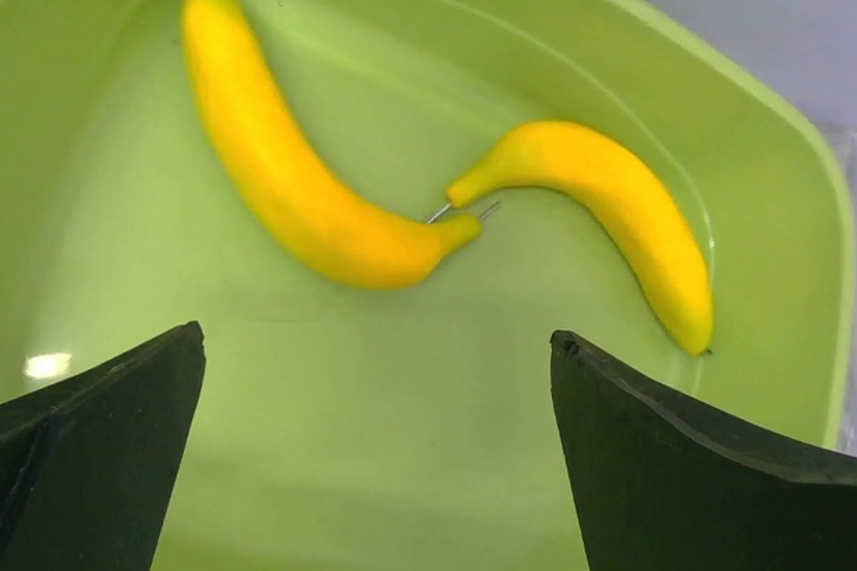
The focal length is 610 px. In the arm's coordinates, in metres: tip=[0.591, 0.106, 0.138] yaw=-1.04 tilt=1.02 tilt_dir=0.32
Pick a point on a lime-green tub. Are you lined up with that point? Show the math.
Lime-green tub: pixel (50, 233)
Where the gripper would land if lowered vertically: (296, 339)
Gap right in the image ≈ -0.095 m
Gap up in the image ≈ 0.040 m
Image right, in the arm's axes = (cos(yaw), sin(yaw)) = (cos(-1.04), sin(-1.04)) = (0.506, -0.862)
Image up, in the arm's axes = (-sin(yaw), cos(yaw)) = (0.862, 0.506)
Move = gap right × image right + gap up × image up = -0.095 × (0.506, -0.862) + 0.040 × (0.862, 0.506) = (-0.014, 0.102) m
New position = tip + move = (0.591, 0.106) + (-0.014, 0.102) = (0.577, 0.208) m
Length of the move = √((-0.014)² + 0.102²) = 0.103 m
Lined up (within 0.02 m)? 0.103 ≥ 0.02, so no
